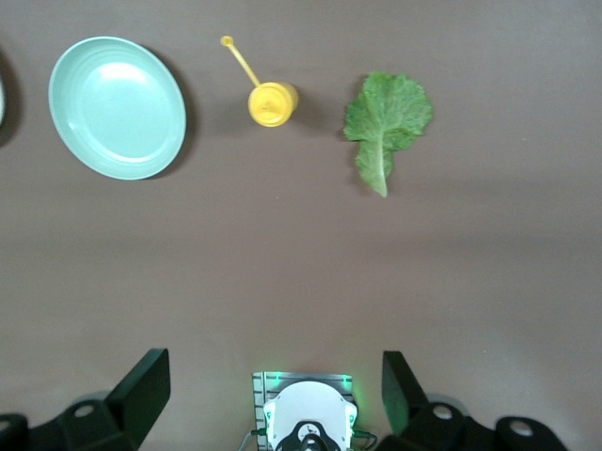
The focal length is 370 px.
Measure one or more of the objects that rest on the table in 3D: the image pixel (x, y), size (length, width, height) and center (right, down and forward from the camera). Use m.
1. green lettuce leaf: [389, 112], [0.150, 0.108, 0.032], [0.116, -0.141, 0.522] m
2. turquoise plate: [113, 102], [0.198, 0.196, 0.017], [-0.273, -0.171, 0.545] m

